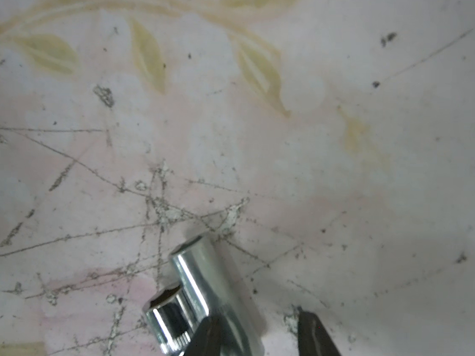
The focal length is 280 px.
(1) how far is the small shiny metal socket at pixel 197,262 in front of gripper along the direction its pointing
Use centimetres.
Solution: approximately 1.2 centimetres
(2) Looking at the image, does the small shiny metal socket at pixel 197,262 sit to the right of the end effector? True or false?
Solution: false
